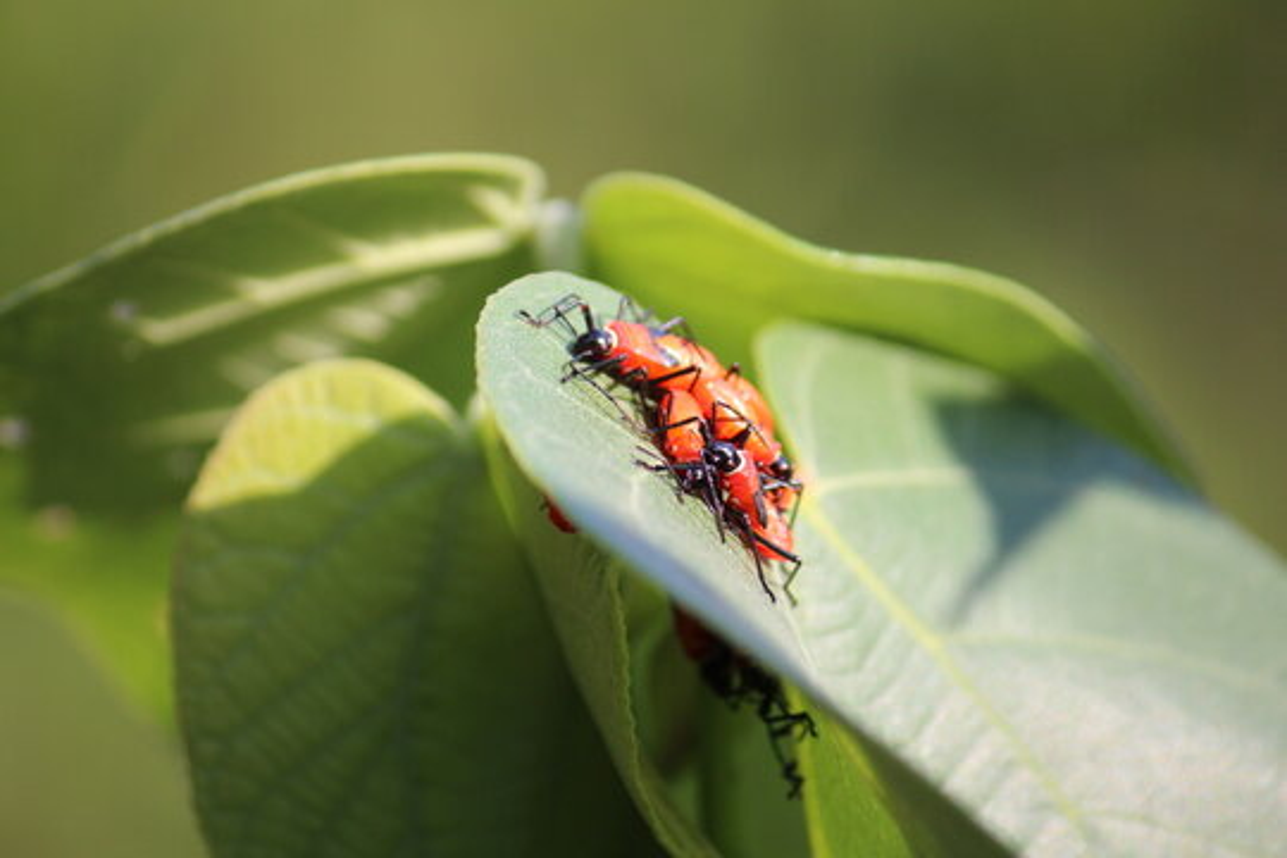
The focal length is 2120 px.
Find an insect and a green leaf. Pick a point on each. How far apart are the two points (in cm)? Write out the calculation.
Insect: pixel (747, 689), depth ≈ 13.0 cm
Green leaf: pixel (852, 294), depth ≈ 14.5 cm
Offset across the image ≈ 2.6 cm
Depth offset = 14.5 − 13.0 = 1.5 cm
Total distance = √(offset across the image² + depth offset²) = √(2.6² + 1.5²) = 3.0 cm
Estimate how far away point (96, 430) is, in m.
0.148
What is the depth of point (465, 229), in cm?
14.4
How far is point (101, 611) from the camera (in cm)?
16.4
